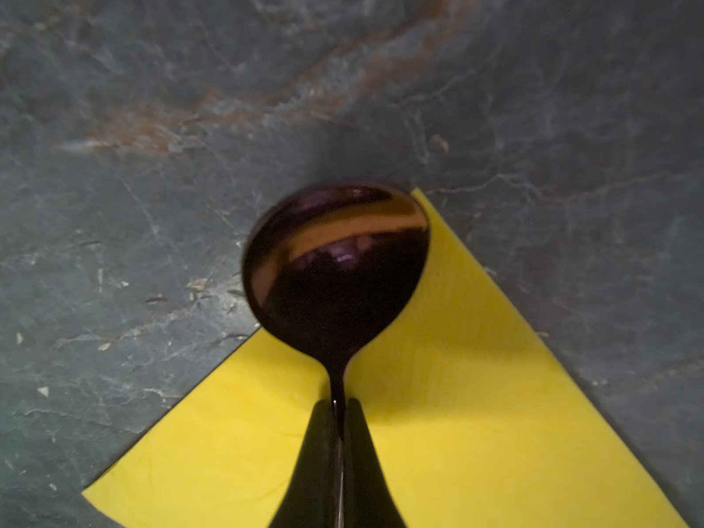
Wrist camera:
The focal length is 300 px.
Give me the depth of the gray table seen at (108, 229). Report lengths in mm.
Answer:
79 mm
Work out how far the spot at pixel (337, 109) is from the camera's viewpoint. Report lengths in mm.
Answer:
63 mm
What's the depth of the spot at pixel (121, 50) in this frame, in mm?
Answer:
61 mm
How far apart are the spot at pixel (121, 50) and the gray table seen at (108, 229) in real space, point to point, in mm?
Answer:
43 mm
